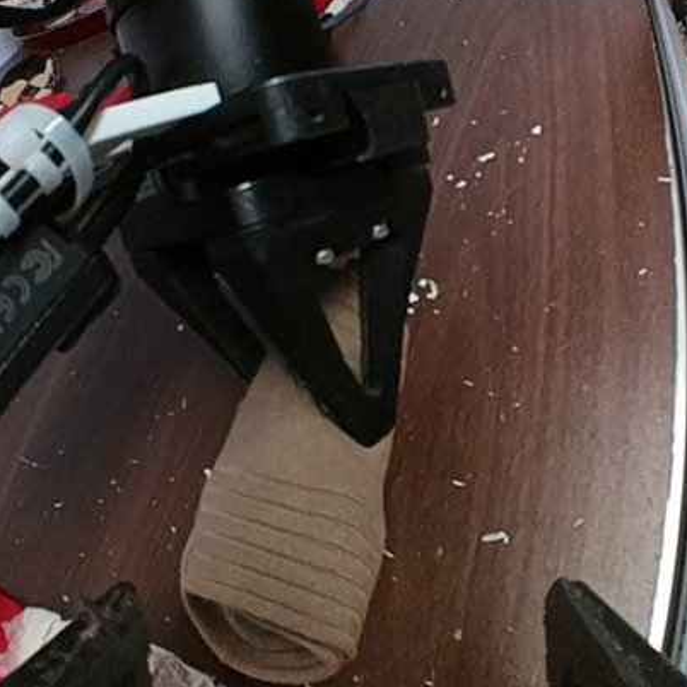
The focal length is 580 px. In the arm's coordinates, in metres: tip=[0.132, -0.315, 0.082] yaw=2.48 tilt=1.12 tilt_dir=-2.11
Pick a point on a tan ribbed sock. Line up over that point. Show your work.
Tan ribbed sock: pixel (281, 566)
Going straight down, the gripper lands at: (411, 651)
Gap right in the picture: about -0.027 m
Gap up in the picture: about 0.020 m
Picture right, in the arm's axes = (cos(yaw), sin(yaw)) = (cos(2.48), sin(2.48)) = (-0.789, 0.614)
Picture up, in the arm's axes = (-sin(yaw), cos(yaw)) = (-0.614, -0.789)
Move = gap right * picture right + gap up * picture up = -0.027 * (-0.789, 0.614) + 0.020 * (-0.614, -0.789) = (0.009, -0.032) m
Target = tip + move = (0.132, -0.315) + (0.009, -0.032) = (0.141, -0.347) m
Distance to move = sqrt(0.009^2 + (-0.032)^2) = 0.033 m
Lined up to begin with (within 0.02 m)? 0.033 >= 0.02, so no
